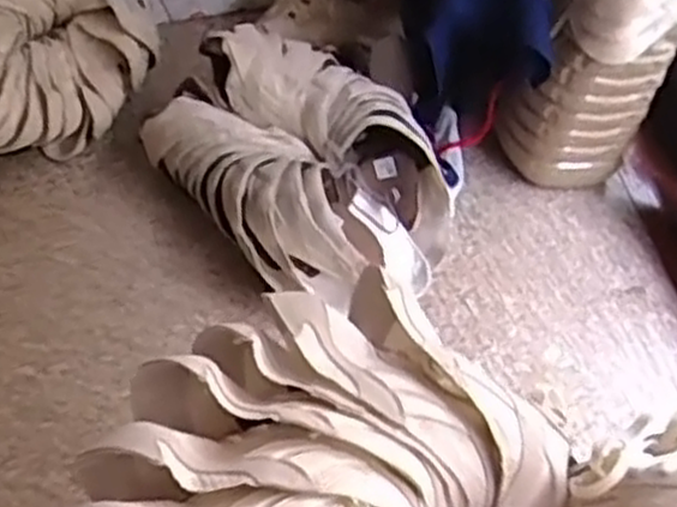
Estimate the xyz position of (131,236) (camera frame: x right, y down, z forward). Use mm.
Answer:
(-283, -23, 1197)

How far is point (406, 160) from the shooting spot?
3.917ft

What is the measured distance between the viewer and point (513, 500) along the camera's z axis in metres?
0.558

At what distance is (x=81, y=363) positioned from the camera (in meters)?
1.031

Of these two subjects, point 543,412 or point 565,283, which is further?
point 565,283

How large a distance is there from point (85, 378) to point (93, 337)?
0.074 meters

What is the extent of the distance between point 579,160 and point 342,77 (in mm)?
400

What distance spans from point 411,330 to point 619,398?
0.583 meters

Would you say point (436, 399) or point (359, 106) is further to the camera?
point (359, 106)

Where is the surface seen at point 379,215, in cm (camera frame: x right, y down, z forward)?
(5.5, -5.1, 118.1)

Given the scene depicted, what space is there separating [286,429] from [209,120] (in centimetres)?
72.7

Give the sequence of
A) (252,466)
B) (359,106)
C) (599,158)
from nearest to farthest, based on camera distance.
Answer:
(252,466) → (359,106) → (599,158)

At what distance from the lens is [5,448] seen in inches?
36.62

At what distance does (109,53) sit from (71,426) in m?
0.611

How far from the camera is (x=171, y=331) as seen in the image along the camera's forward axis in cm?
108.1

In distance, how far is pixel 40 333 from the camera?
105.5 centimetres

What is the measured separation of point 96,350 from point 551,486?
64.1 cm

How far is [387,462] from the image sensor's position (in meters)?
0.528

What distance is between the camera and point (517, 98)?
1.336 metres

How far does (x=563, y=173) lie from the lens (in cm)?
137.3

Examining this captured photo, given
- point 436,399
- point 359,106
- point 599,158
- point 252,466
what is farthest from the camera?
point 599,158

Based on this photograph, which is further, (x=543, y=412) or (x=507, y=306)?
(x=507, y=306)

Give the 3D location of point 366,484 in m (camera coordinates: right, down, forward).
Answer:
(0.016, 0.133, 0.510)
